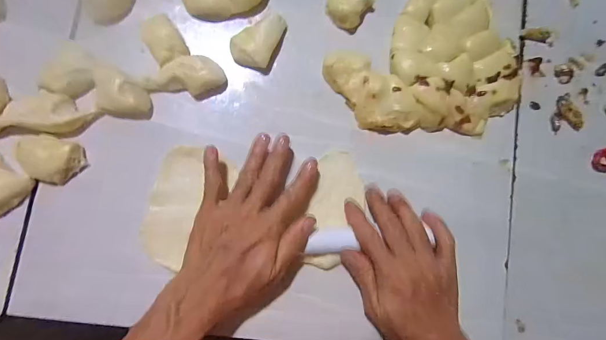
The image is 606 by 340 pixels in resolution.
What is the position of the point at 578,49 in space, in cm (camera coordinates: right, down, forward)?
(33.3, -14.6, 37.4)

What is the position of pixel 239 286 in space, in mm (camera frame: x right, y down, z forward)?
(-54, 98, 278)

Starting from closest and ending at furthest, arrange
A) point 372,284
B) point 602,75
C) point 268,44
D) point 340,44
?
point 372,284 < point 268,44 < point 602,75 < point 340,44

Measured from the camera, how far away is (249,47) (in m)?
0.33

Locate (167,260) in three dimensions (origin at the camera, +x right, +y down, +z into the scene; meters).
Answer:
(-0.139, 0.092, 0.338)

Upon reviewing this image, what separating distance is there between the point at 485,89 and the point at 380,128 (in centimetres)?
12.4

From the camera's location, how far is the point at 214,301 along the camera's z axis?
0.893 ft

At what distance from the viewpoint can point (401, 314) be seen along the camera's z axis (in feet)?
0.93

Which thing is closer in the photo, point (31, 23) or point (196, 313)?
point (196, 313)

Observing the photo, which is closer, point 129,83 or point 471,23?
point 129,83

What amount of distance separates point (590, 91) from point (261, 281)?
0.44 meters

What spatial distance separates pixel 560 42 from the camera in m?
0.37

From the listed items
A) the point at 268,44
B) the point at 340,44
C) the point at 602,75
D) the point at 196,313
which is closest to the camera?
the point at 196,313

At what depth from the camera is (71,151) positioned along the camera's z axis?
314 mm

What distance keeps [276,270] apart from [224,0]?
28.0 centimetres

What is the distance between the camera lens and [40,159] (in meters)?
0.31

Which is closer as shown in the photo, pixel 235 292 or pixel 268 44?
pixel 235 292

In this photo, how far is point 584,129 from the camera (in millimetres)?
370

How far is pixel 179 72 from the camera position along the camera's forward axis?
1.063 feet

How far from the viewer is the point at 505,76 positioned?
34.5cm

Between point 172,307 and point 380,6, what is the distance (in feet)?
1.64

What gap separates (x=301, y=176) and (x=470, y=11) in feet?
0.90

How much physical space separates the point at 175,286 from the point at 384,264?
7.18 inches
